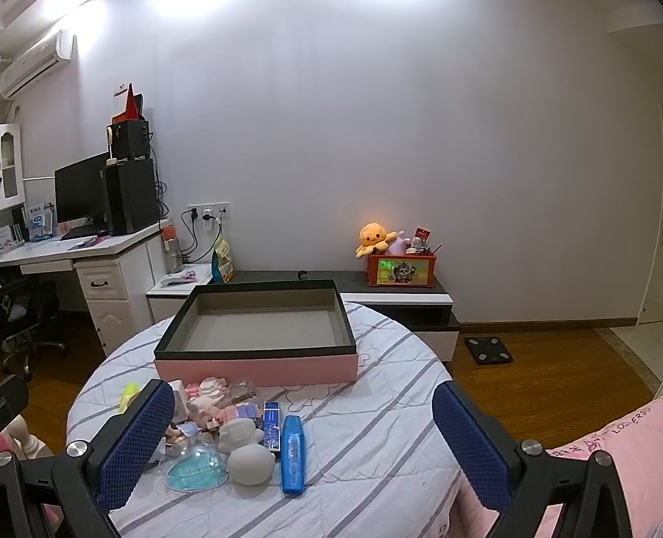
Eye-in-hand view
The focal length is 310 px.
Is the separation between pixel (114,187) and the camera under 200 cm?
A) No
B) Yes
B)
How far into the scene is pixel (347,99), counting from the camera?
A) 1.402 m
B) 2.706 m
A)
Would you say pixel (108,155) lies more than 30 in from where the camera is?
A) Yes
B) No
A)
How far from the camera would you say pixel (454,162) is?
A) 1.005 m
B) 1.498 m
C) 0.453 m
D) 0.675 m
B)
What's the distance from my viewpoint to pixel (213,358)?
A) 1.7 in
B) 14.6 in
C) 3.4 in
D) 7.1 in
B)
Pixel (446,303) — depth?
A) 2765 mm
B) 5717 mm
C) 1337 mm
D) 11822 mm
C)
